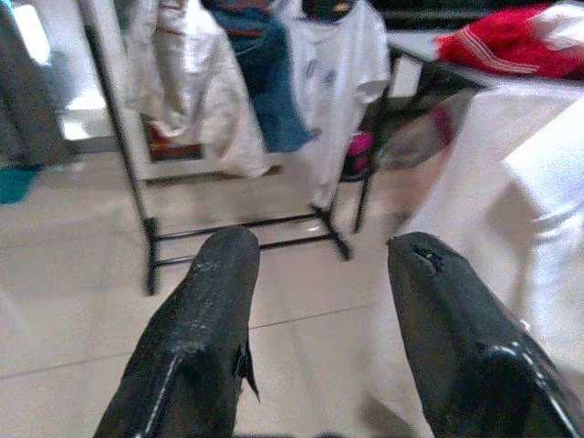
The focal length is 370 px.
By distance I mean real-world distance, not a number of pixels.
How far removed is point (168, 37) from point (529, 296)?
2.887ft

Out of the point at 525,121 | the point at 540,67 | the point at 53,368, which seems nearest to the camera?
the point at 525,121

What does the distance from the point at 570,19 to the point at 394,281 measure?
82.2 cm

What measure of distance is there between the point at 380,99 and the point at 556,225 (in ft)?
2.811

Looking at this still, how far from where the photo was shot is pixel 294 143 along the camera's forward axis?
2.948 feet

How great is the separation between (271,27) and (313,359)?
777mm

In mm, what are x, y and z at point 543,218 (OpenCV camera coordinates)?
(159, 0, 236)

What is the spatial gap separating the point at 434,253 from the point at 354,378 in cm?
89.7

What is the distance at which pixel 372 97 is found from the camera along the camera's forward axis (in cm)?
93.8

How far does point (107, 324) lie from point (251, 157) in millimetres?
580

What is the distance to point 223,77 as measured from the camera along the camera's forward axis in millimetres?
834

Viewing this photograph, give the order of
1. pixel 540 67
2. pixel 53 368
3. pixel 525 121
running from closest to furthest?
pixel 525 121
pixel 540 67
pixel 53 368

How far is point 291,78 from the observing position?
34.04 inches

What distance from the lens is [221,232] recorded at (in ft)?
0.312

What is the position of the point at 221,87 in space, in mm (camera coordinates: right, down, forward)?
(-165, -301, 848)

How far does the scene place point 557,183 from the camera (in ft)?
0.756

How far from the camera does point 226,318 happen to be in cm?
6.4

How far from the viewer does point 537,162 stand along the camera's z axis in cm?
23.5

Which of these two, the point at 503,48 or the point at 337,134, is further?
the point at 337,134

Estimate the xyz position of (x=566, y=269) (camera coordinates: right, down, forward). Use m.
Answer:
(0.174, 0.032, 0.235)

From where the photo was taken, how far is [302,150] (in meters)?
1.101

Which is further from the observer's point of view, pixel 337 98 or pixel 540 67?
pixel 337 98

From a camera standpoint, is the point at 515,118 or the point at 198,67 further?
the point at 198,67
